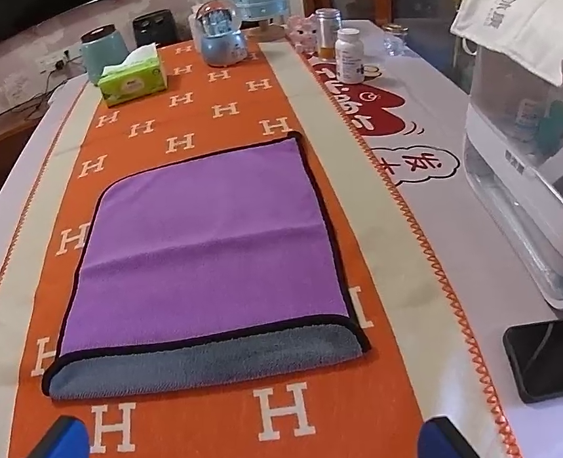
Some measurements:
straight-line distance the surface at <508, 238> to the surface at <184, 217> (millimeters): 378
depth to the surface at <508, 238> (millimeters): 404
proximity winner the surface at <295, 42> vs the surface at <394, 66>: surface at <394, 66>
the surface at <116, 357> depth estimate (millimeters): 320
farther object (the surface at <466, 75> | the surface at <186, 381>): surface at <466, 75>
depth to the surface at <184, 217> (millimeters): 468
